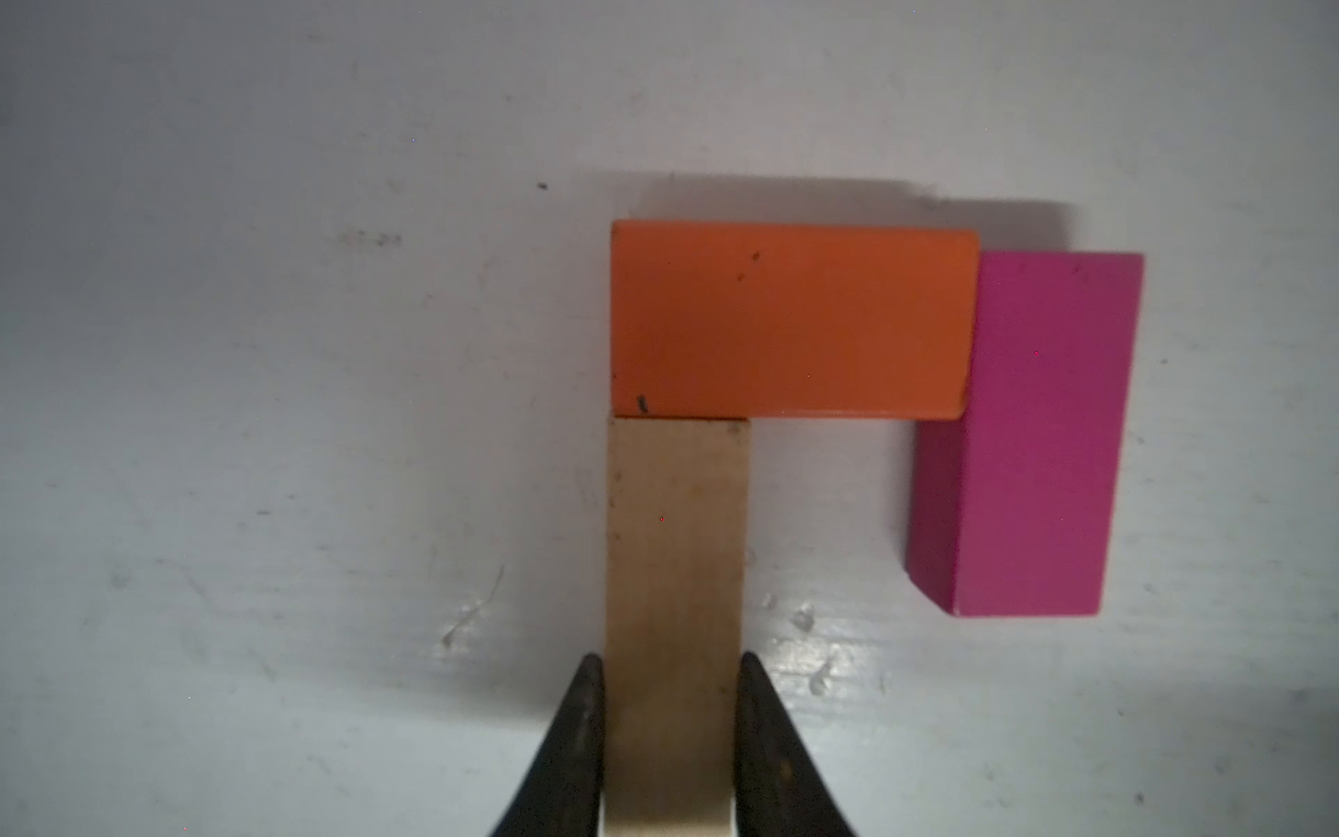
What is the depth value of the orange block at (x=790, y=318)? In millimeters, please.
about 76 mm
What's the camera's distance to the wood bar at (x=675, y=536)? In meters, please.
about 0.080 m
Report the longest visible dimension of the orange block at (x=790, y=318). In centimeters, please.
about 5.9 cm
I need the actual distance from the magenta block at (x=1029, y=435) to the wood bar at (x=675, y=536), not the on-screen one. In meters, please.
about 0.062 m
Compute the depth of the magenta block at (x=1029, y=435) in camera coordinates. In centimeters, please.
about 8.0 cm
